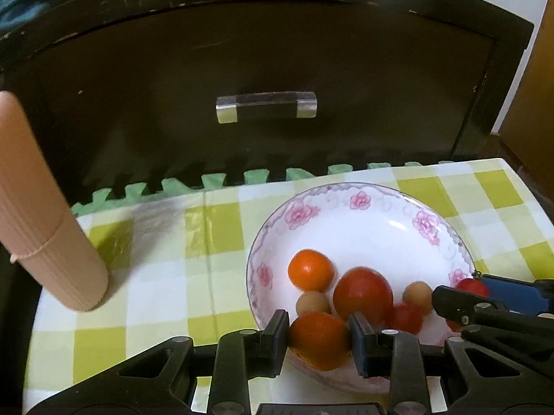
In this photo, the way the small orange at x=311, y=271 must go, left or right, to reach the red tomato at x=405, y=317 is right.
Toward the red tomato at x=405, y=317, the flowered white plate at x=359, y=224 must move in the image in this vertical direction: down.
